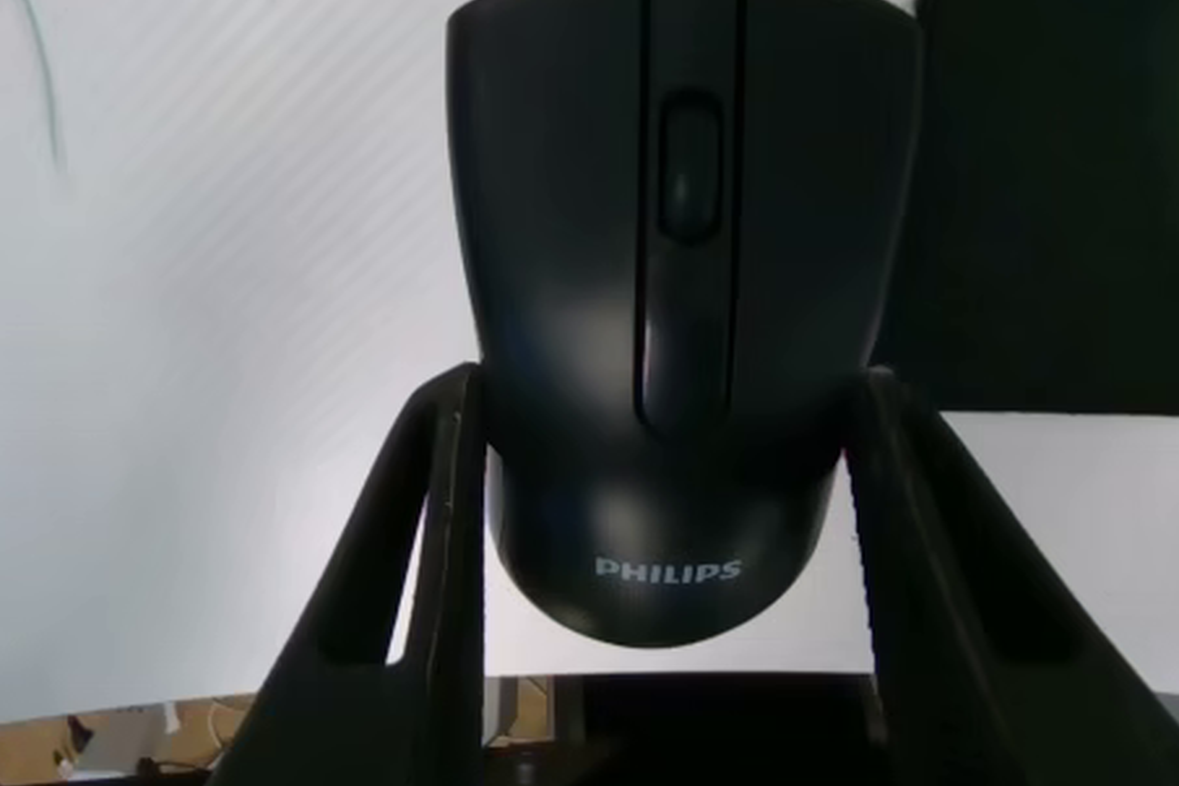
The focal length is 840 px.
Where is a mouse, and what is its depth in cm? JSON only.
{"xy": [688, 97], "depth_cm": 9.6}
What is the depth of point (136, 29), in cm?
19.5
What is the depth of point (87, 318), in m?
0.23
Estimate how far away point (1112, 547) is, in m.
0.30
